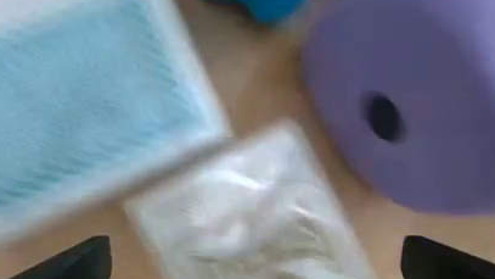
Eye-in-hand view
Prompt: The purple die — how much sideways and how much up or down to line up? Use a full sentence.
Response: To line the gripper up with the purple die, it should move 0.048 m right and 0.053 m up.

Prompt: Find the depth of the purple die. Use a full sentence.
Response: In this image, the depth of the purple die is roughly 0.096 m.

